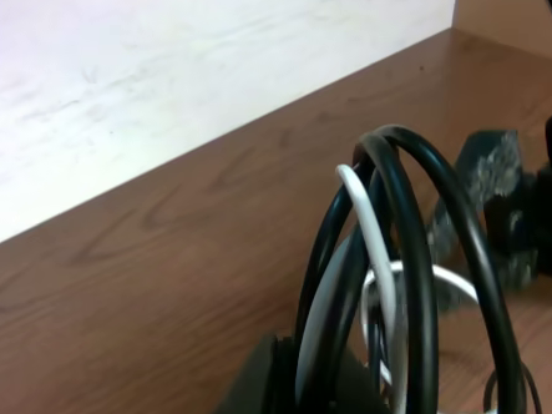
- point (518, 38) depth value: 0.797 m
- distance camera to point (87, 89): 0.520 m
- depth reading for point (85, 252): 0.525 m
